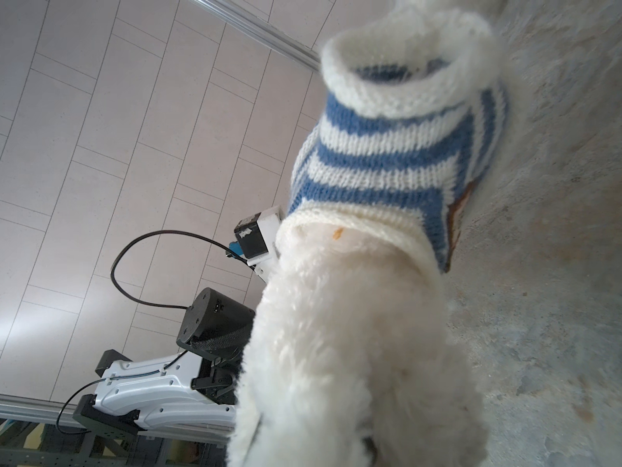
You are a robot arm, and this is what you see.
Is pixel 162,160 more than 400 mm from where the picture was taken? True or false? true
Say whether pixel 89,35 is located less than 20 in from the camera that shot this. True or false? false
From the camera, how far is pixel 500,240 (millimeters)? roughly 310 mm
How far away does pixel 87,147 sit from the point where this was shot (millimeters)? roughly 621 mm
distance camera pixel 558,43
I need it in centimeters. roughly 33.4 cm
